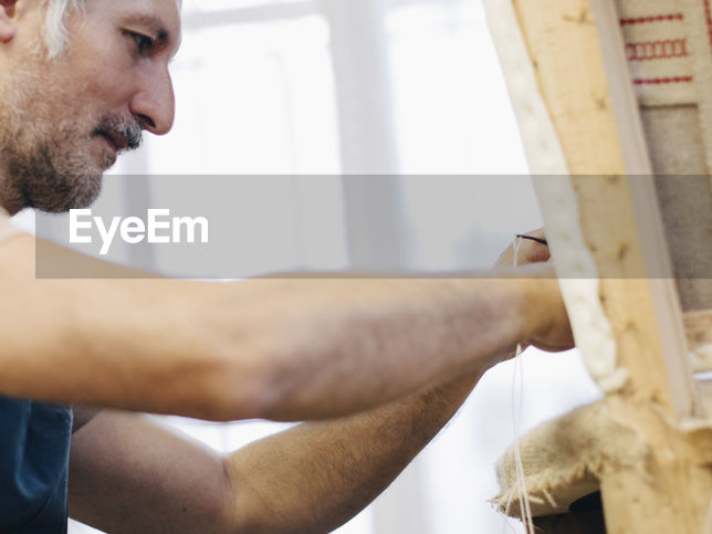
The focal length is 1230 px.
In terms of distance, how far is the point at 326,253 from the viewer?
2.71 metres

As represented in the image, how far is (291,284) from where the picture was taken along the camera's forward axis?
2.64 ft

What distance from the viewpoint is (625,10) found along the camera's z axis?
2.74ft

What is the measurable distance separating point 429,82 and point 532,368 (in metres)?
0.67

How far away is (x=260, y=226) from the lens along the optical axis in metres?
2.74

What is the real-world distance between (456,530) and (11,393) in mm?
1942

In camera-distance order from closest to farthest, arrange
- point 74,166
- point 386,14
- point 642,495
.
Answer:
point 642,495
point 74,166
point 386,14

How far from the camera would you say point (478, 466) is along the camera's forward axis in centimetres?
264

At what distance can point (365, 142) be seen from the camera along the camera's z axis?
109 inches

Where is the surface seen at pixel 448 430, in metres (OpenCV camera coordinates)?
(0.19, 0.34, 2.64)

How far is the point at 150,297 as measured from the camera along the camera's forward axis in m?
0.78

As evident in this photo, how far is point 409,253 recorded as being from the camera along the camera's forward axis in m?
2.70

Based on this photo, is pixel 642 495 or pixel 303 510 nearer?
pixel 642 495

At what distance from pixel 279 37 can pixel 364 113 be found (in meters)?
0.27

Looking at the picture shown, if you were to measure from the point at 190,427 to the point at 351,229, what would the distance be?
0.56 meters

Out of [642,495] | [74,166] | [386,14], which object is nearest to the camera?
[642,495]

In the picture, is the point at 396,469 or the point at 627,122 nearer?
the point at 627,122

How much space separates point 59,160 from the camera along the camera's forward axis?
4.08 feet

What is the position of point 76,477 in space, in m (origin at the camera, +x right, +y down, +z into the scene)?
(-0.30, 0.23, 1.33)

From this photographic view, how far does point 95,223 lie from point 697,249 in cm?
213

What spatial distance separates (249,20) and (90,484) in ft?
5.57

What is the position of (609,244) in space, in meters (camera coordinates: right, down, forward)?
(0.16, -0.01, 0.80)
